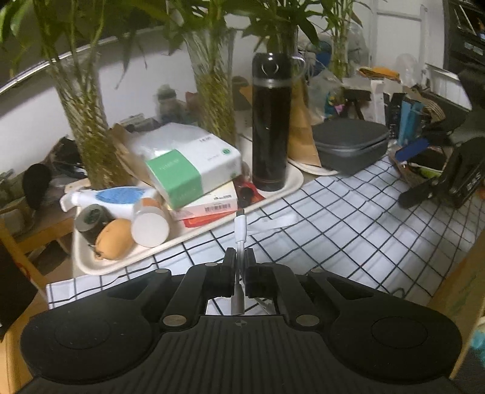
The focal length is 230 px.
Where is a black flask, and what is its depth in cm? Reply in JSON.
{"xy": [271, 121], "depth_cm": 33.5}
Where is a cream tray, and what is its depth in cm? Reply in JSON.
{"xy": [100, 263], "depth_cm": 28.1}
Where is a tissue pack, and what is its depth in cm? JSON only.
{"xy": [189, 169], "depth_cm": 31.8}
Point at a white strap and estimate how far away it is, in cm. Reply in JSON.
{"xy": [273, 222], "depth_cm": 34.1}
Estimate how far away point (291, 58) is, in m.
0.283
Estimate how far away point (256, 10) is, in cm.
30.0
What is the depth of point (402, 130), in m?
0.534
